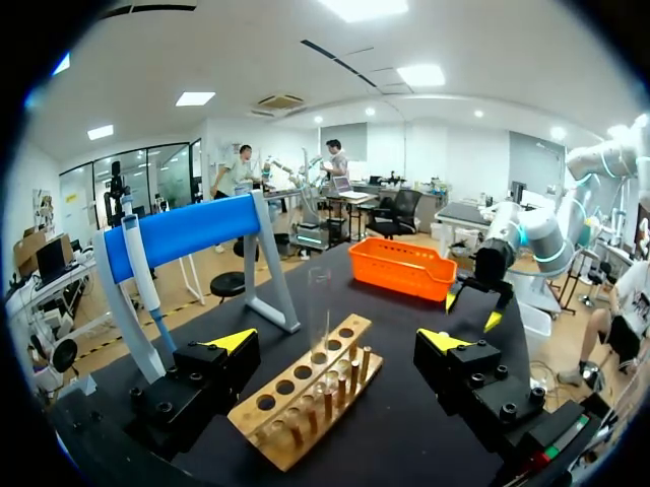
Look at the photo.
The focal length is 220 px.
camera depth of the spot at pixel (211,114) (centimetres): 330.6
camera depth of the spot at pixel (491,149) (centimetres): 357.5
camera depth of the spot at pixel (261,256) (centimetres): 285.9
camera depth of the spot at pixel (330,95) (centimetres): 329.9
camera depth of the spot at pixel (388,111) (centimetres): 384.3
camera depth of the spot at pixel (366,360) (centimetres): 27.5
